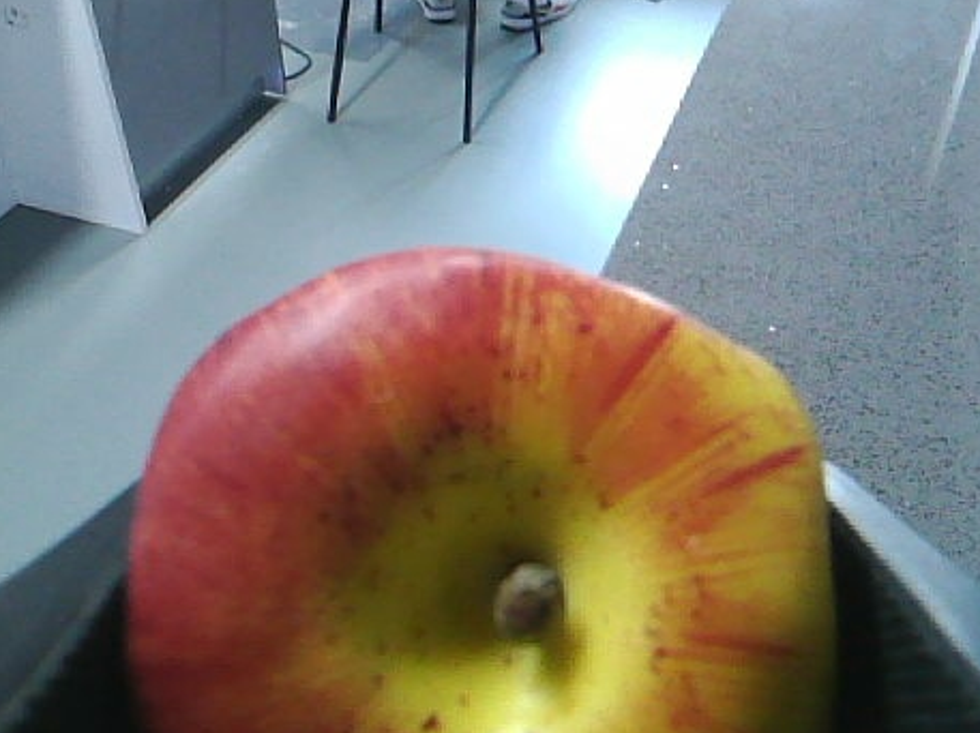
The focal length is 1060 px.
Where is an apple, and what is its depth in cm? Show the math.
Position in the image: (483, 532)
Edge pixels: (134, 528), (826, 528)
Size in the image = 826 − 134 = 692 px
Physical size ≈ 5.9 cm
Distance = focal length × physical size ÷ size in the image = 1060 × 5.9 ÷ 692 = 9.0 cm
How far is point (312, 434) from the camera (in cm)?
8.7
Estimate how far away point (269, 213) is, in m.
2.35
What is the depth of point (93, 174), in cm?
223.2
